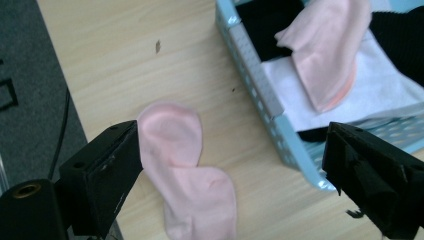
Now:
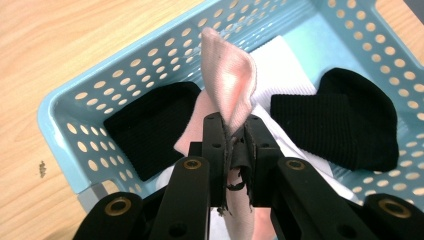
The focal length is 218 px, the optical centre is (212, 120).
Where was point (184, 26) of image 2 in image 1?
out of view
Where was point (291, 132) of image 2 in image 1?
[381, 41]
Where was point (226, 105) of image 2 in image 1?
out of view
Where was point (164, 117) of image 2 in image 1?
[266, 21]
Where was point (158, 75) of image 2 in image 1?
out of view
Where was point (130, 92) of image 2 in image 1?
out of view
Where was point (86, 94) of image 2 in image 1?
out of view
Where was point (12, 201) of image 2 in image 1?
[132, 66]
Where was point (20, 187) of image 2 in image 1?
[139, 57]
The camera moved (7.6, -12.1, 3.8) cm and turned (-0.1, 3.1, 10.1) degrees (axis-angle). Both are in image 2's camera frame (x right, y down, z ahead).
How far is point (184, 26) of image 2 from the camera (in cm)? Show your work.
In image 1: out of view, so can't triangulate
Depth ~ 15.9 cm
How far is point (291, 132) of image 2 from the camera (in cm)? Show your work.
In image 1: (381, 41)
Lens distortion: small
With the camera's turn undone = (381, 41) rotated by (0.1, -3.1, -10.1) degrees = (347, 17)
Disparity in y = 17 - 132 = -115 px
Pixels from centre = 17 - 120 = -103 px
Depth = (focal length * move down - pixels from centre * move ahead) / disparity = (218 * (-12.1) - (-103) * 3.8) / (-115) = (-2637.8 - (-391.4)) / (-115) = -2246.4 / (-115) = 19.5 cm
